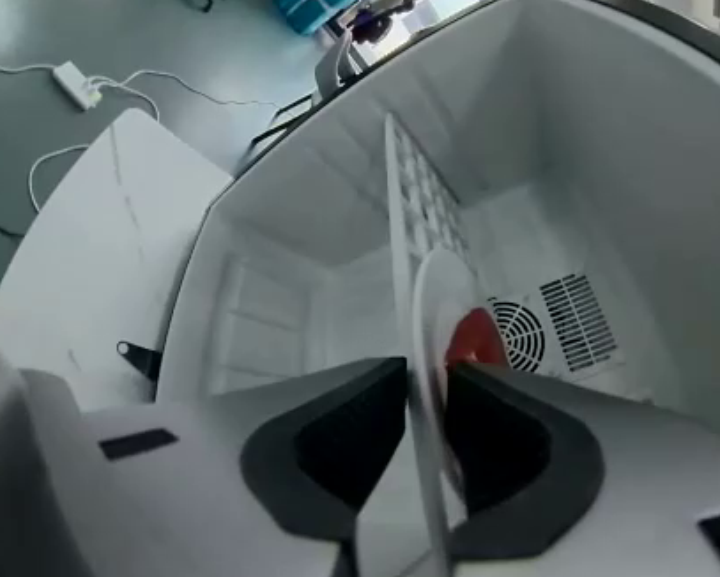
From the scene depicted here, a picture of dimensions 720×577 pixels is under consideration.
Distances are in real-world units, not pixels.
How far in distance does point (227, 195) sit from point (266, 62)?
2.216 m

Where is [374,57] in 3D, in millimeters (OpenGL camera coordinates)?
(24, 3238, -2957)

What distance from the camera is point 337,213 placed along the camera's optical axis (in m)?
0.296

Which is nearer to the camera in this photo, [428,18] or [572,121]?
[572,121]

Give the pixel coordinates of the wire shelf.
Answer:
(414, 192)

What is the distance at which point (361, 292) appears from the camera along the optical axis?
1.127 feet

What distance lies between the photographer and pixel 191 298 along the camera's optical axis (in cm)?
27.8

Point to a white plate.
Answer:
(425, 298)

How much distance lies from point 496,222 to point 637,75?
0.206m

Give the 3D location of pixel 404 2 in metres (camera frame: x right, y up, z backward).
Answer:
(0.312, 3.423, -2.095)

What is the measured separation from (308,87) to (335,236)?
7.954 ft

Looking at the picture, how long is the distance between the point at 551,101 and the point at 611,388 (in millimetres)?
246

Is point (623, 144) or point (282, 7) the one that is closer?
point (623, 144)

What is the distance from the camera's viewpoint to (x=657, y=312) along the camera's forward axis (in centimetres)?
12.5

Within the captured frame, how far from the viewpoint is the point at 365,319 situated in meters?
0.329

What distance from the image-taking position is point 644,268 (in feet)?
0.411

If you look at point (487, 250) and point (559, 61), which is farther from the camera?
point (487, 250)

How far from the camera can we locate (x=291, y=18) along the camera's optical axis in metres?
2.035

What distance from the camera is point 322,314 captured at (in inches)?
14.64
